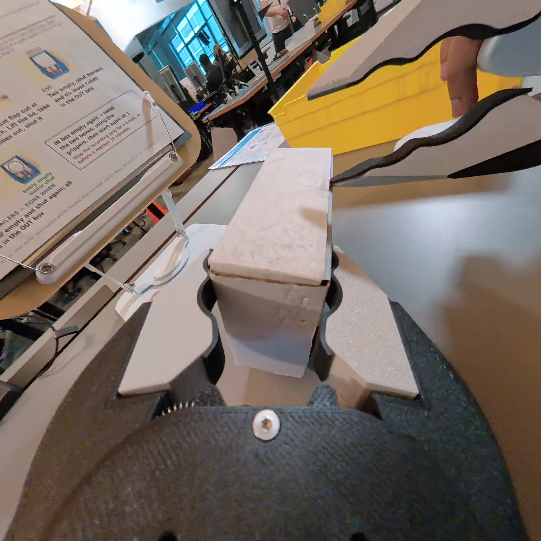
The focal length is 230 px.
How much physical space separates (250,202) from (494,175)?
23.9 centimetres

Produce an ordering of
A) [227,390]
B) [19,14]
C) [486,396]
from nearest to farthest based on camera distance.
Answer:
[486,396] → [227,390] → [19,14]

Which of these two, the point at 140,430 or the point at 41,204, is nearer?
the point at 140,430

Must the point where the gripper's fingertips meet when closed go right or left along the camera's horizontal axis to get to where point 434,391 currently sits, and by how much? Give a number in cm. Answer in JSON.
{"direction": "right", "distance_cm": 4.4}

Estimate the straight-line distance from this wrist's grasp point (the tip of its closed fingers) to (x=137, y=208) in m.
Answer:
0.223

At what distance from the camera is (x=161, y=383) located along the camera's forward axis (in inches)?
2.45

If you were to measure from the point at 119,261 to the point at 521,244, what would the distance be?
28.37 inches

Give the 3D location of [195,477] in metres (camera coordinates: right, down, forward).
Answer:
(-0.014, 0.039, 0.043)

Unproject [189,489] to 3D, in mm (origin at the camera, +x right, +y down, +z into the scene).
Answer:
(-15, 40, 41)

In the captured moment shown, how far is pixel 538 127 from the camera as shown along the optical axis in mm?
108

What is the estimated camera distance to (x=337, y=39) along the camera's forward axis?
2.976m

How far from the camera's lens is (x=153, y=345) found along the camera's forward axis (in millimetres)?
72

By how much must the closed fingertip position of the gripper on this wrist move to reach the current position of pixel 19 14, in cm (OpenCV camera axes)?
(-28.0, -27.1, 10.1)

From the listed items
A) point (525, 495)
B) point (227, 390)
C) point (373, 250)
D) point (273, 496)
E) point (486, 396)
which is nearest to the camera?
point (273, 496)

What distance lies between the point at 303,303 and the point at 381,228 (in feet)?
0.580

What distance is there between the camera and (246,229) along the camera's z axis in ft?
0.379

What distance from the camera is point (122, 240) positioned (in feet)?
11.552

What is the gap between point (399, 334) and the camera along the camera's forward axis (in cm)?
7.7

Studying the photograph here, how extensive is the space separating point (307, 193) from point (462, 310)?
0.134m

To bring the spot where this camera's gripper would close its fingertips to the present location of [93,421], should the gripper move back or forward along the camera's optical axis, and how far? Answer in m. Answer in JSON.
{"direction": "back", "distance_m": 0.099}

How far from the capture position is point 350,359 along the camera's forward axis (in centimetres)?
6.9

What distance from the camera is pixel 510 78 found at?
0.227 m

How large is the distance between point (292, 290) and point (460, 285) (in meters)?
0.146

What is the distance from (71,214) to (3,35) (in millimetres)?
206

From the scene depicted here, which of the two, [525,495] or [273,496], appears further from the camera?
[525,495]

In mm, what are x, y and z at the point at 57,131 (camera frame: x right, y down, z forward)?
(-235, -154, 251)

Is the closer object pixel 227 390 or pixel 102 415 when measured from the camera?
pixel 102 415
